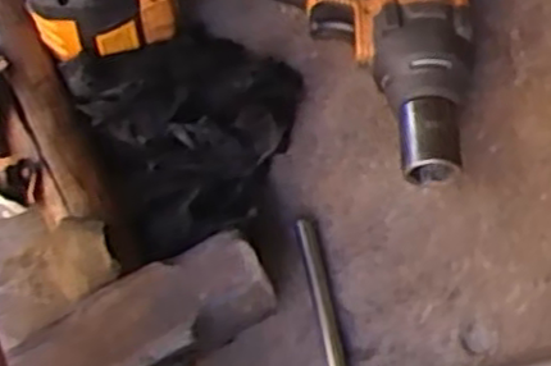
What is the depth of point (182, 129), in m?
0.444
